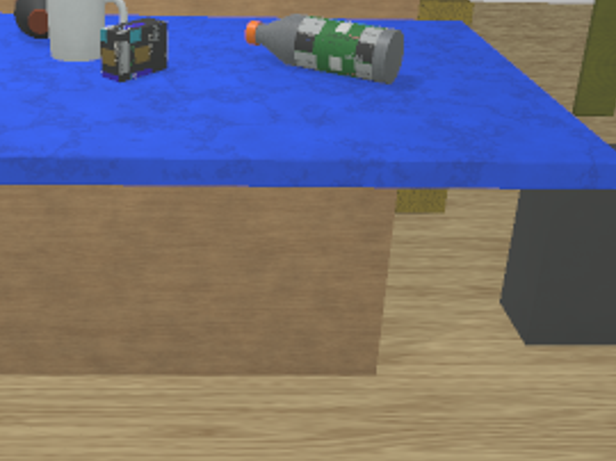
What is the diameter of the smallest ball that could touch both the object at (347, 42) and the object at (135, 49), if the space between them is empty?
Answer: 108 mm.
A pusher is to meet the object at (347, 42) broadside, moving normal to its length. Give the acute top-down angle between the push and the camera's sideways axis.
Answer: 66°.
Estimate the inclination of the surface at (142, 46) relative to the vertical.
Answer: 0°.
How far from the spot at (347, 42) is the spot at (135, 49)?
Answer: 246 mm.
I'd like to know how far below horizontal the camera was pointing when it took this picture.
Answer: 28°.
